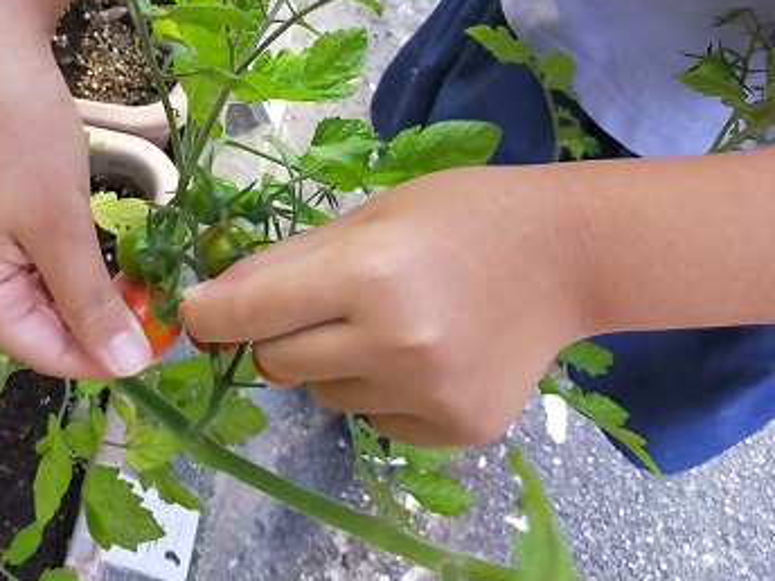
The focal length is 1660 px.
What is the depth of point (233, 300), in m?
0.41
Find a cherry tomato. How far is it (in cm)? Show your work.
Position in the image: (147, 316)
Edge pixels: (122, 273), (167, 347)
Size in the image = sqrt((167 - 122)^2 + (347 - 273)^2) = 87 px
Actual size ≈ 2.4 cm
Distance = focal length * actual size / size in the image = 1660 * 2.4 / 87 = 45.8 cm
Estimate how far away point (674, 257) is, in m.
0.41
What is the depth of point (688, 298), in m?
0.42
